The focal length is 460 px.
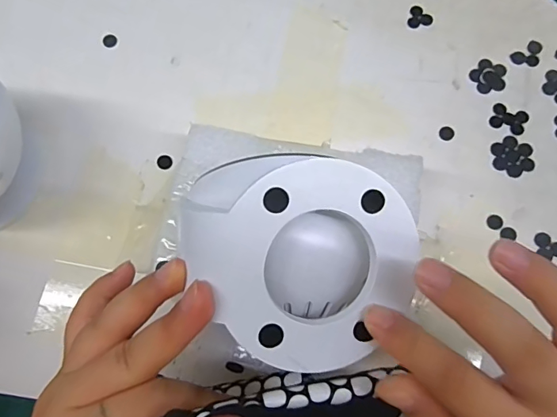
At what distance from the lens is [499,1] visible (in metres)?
0.349

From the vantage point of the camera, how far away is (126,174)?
0.313 metres

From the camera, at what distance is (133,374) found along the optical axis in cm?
17.4

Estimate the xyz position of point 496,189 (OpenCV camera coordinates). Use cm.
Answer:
(15.0, -1.3, 31.4)

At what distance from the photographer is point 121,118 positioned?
1.068 ft

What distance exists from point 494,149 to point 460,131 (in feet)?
0.087

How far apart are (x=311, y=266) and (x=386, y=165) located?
10.7 cm

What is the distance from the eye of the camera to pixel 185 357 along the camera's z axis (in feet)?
0.937

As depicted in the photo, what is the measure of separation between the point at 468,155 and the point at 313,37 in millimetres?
142

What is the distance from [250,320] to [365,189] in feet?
0.226

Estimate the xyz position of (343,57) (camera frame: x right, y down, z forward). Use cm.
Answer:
(4.8, -11.1, 33.6)

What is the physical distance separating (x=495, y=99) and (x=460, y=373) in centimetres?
23.4

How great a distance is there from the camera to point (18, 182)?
31.0cm

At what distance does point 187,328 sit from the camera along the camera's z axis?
0.567ft

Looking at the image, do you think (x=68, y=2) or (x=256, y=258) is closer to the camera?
(x=256, y=258)

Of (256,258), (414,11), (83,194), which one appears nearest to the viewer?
(256,258)

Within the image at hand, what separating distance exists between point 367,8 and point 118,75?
7.63 inches

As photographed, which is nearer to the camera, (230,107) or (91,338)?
(91,338)

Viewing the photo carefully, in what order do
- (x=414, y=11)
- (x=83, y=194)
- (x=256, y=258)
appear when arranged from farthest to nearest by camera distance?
(x=414, y=11), (x=83, y=194), (x=256, y=258)

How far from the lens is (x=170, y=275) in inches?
7.24

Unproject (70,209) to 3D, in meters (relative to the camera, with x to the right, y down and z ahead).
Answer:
(-0.141, 0.001, 0.310)

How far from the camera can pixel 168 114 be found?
0.327m
